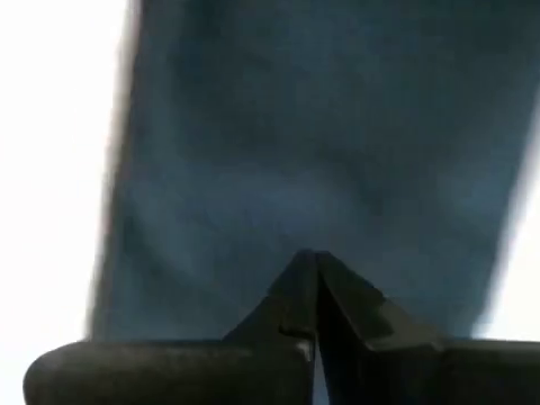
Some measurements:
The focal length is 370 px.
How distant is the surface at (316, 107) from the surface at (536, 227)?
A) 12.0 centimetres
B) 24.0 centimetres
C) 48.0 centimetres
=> A
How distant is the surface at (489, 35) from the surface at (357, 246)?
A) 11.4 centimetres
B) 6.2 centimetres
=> A
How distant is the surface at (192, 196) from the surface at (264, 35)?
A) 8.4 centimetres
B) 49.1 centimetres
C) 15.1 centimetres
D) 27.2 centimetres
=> A
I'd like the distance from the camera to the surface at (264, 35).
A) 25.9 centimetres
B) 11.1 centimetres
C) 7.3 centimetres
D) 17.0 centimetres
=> D
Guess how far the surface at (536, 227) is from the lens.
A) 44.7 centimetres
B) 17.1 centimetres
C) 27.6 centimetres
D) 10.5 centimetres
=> B
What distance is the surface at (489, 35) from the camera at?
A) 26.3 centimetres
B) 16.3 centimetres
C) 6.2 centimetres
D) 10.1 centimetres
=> B
